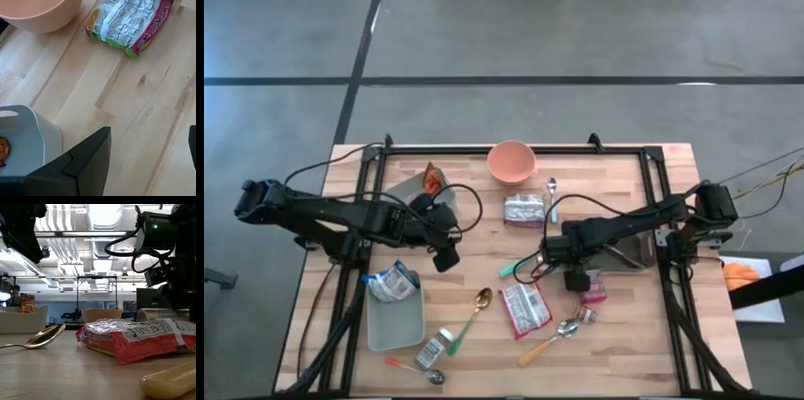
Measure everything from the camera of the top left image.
Input: distance from the spot at pixel (119, 83) to the white bin located at (26, 125) (millimeters)? No need to be exact. Digits only.
Output: 147
Input: What is the distance between the spot at pixel (71, 161) and the spot at pixel (70, 122), measured point to point (millimeters)? No need to be exact. Digits only.
Output: 240
Input: How far from the camera would you say the white bin located at (26, 125) is (millimeters)? No need to be exact. Digits only.
Output: 304
Input: Depth to the spot at pixel (70, 122), please. [millimeters] No need to be exact. Digits only.
Output: 306
Input: The spot at pixel (119, 83) — depth (millimeters)? No need to be exact. Digits only.
Output: 306
Input: Give me the depth of the spot at pixel (176, 116). [millimeters] No need to be exact. Digits only.
Output: 267
Input: Give an estimate of the distance between the spot at pixel (83, 24) and the spot at pixel (88, 193). [millimeters] No need to be exact. Digits only.
Output: 331
Input: 50 mm — is the spot at pixel (71, 161) closer than that to the camera? Write 1 for yes and 0 for no.
Output: 0
